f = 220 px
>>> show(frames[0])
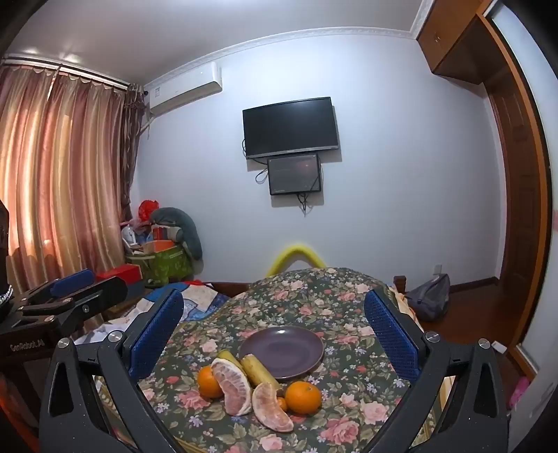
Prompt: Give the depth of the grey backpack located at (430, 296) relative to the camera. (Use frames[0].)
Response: ~1.18 m

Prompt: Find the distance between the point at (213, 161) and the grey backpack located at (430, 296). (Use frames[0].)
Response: ~2.06 m

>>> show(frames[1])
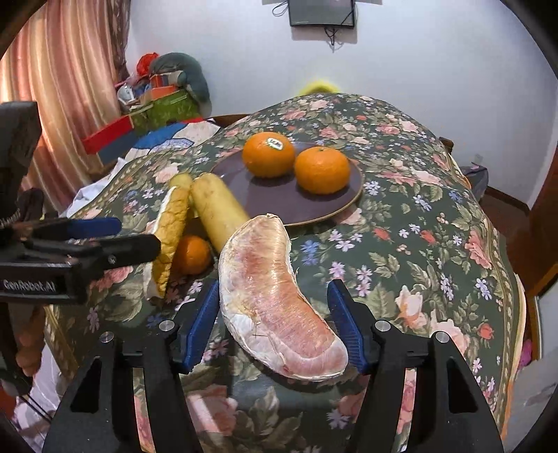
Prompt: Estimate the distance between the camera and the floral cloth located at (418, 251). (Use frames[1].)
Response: ~0.17 m

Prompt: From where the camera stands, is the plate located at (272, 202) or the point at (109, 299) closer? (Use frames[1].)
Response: the point at (109, 299)

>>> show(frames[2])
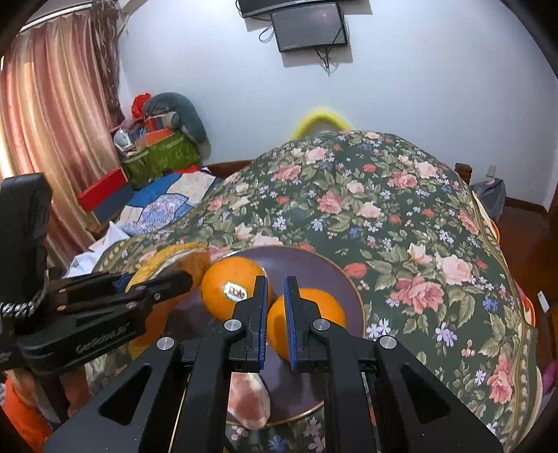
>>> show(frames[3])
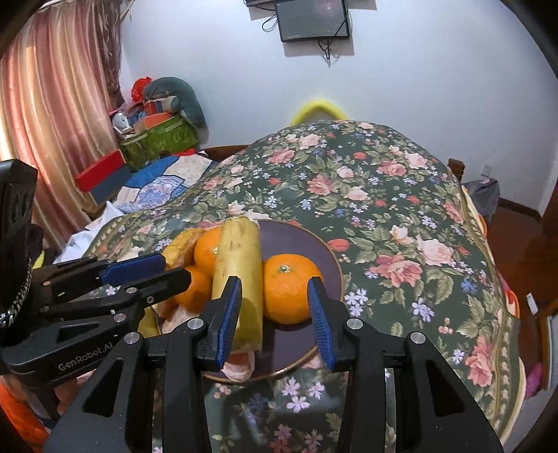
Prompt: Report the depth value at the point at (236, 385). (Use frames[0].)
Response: ~0.29 m

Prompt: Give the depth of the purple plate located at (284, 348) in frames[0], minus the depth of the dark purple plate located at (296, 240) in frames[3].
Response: 0.22 m

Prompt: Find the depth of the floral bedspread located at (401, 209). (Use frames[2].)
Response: ~0.31 m

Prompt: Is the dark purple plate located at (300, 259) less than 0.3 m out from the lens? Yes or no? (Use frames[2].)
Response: yes

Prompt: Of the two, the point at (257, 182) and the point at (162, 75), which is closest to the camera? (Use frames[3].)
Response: the point at (257, 182)

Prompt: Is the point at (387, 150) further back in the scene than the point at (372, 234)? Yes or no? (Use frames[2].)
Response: yes

